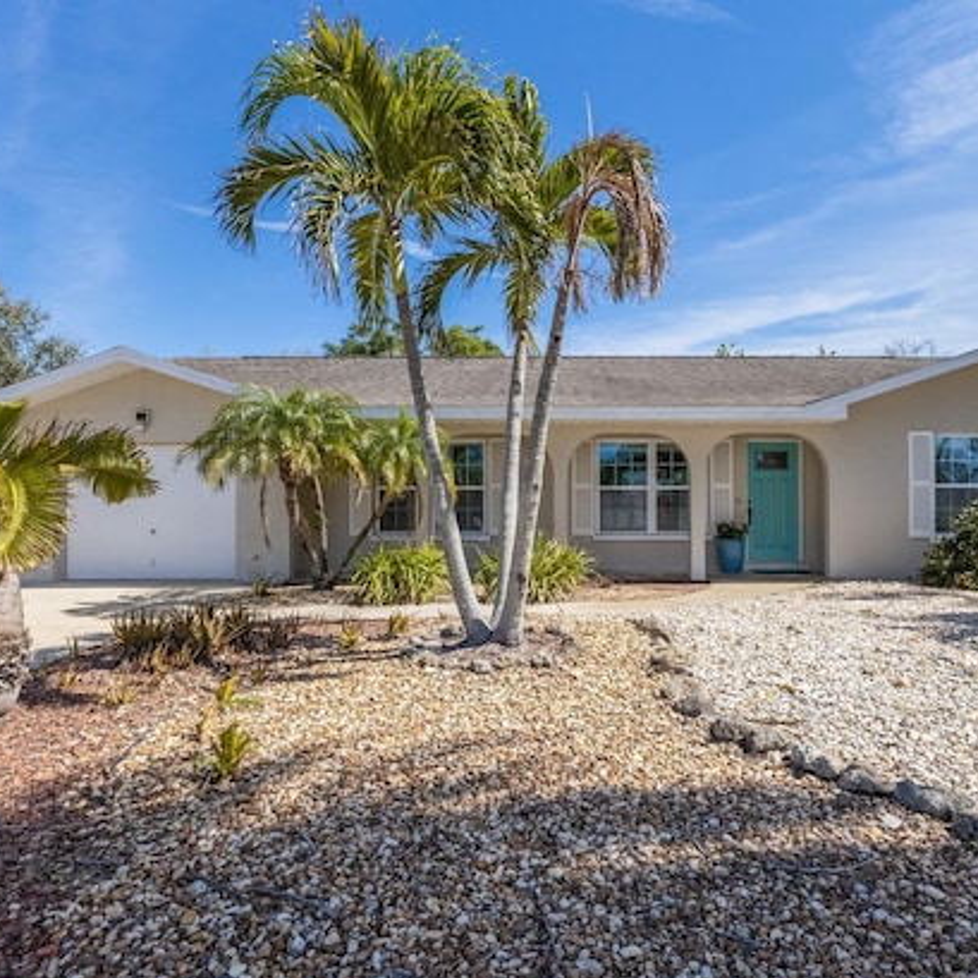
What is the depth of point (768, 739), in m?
4.361
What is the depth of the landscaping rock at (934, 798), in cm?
352.5
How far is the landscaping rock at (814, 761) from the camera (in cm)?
401.4
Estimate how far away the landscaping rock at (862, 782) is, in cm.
376.1
